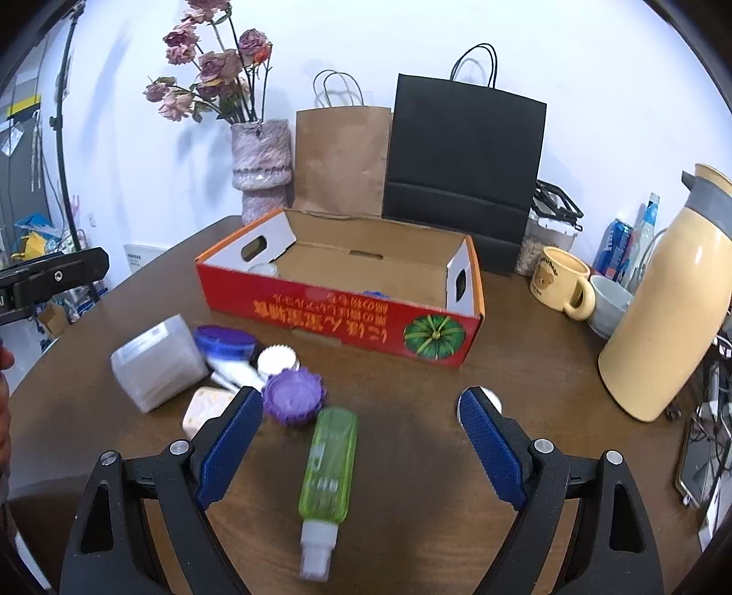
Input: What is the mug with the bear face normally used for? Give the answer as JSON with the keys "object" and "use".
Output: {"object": "mug", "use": "holding drinks"}
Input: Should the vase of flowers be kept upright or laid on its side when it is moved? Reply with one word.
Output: Upright
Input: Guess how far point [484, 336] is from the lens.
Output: 32.1 cm
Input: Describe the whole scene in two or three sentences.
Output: A brown table against a white wall holds an open red cardboard box, a green bottle and several small items. Behind them are a vase of flowers, a brown paper bag and a black bag, with a mug and a cream-coloured jug to the right. Two dark gripper fingers with blue pads reach in from the bottom of the view.
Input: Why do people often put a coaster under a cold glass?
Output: It keeps water that forms on the glass from marking the table.
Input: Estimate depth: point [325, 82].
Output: 43.9 cm
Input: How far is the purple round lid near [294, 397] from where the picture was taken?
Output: 21.6 cm
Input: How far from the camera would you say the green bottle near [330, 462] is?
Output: 16.3 cm
